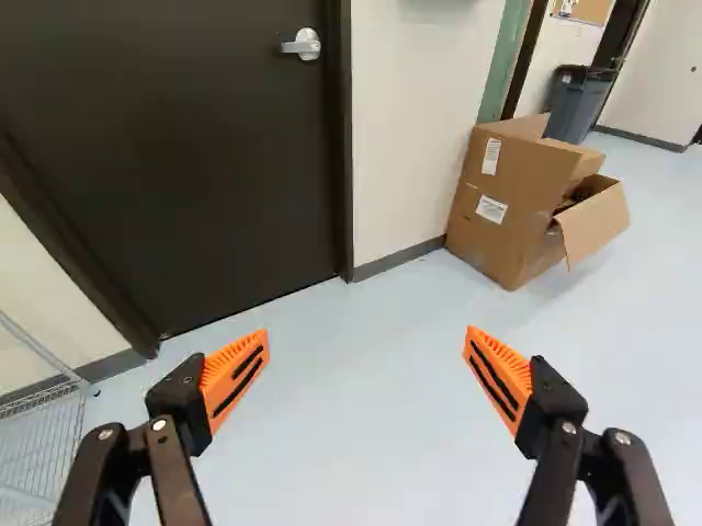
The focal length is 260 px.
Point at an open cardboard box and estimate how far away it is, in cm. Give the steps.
Position in the image: (509, 203)
Opposite edges: (465, 157), (594, 253)
Span in the image = √((594 − 465)² + (253 − 157)²) = 161 px
Actual span ≈ 72.5 cm
Distance from the camera = focal length × actual span / span in the image = 260 × 72.5 / 161 = 117.1 cm
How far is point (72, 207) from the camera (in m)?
0.753
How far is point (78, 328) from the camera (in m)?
0.896
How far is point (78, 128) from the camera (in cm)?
68.8
